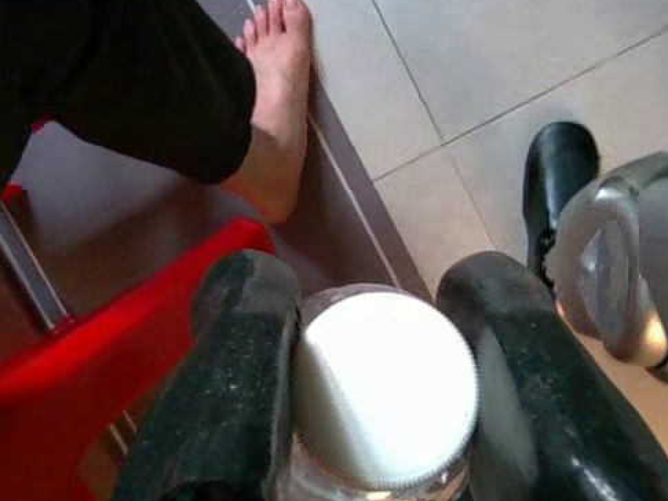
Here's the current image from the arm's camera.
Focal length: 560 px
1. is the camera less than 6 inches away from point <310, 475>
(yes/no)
yes
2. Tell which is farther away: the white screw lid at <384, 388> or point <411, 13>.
point <411, 13>
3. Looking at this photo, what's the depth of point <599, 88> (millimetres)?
573 millimetres
